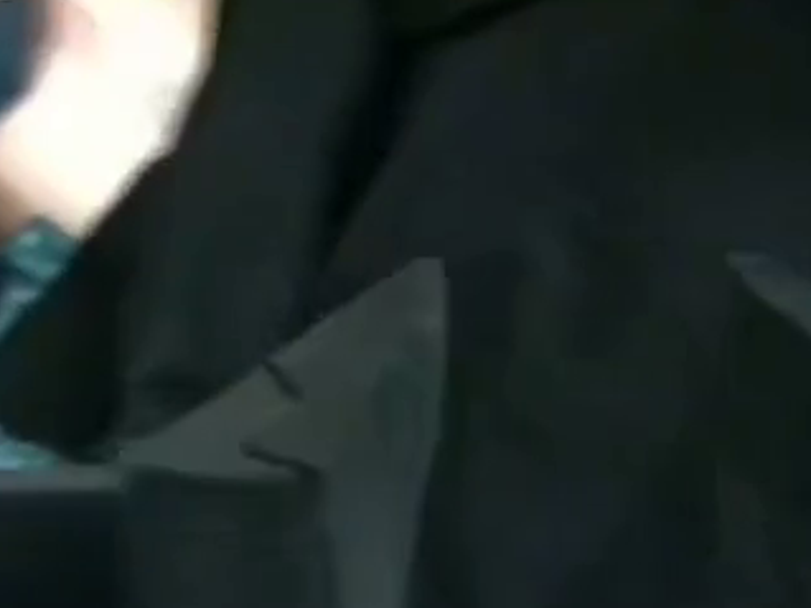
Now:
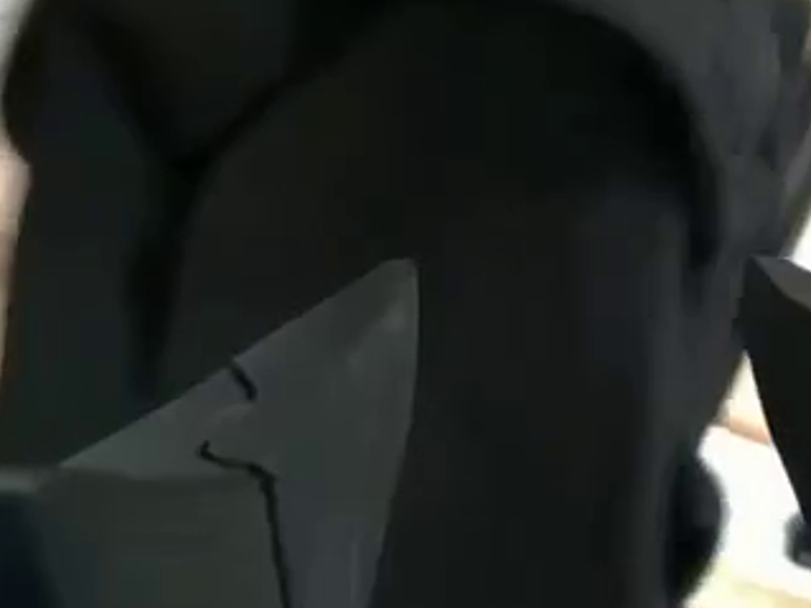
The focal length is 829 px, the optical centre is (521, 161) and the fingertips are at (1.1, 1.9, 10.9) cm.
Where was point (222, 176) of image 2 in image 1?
[455, 67]
